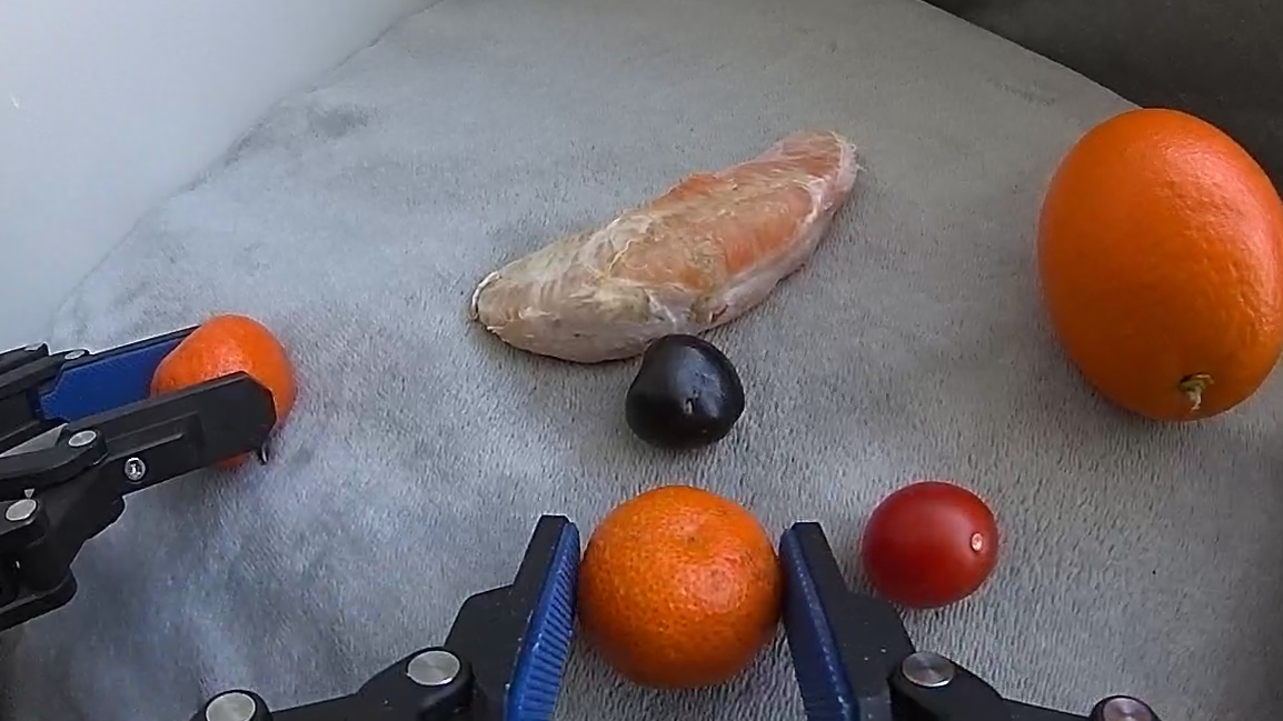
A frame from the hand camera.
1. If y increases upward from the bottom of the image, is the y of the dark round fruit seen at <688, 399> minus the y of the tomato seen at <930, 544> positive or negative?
positive
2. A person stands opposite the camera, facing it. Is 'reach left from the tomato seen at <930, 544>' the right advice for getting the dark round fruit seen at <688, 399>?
no
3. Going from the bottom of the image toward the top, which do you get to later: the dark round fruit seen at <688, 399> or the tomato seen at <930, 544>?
the dark round fruit
